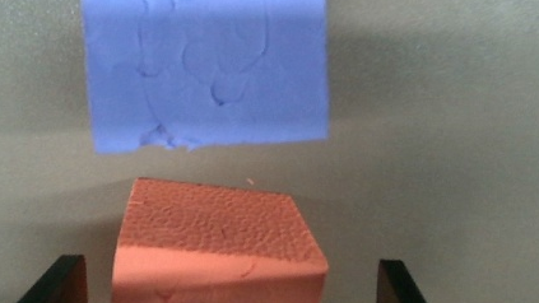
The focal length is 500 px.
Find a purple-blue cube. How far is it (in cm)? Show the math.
Pixel: (203, 33)
Edge pixels: (84, 35), (325, 28)
Span in pixels = √((325 - 84)² + (35 - 28)²) = 241 px
True span ≈ 6.0 cm
Distance = focal length × true span / span in pixels = 500 × 6.0 / 241 = 12.4 cm
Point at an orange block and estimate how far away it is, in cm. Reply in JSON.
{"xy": [217, 299], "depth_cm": 13.6}
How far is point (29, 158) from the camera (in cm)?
17.8
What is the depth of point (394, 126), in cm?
19.9
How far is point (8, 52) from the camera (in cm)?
17.2
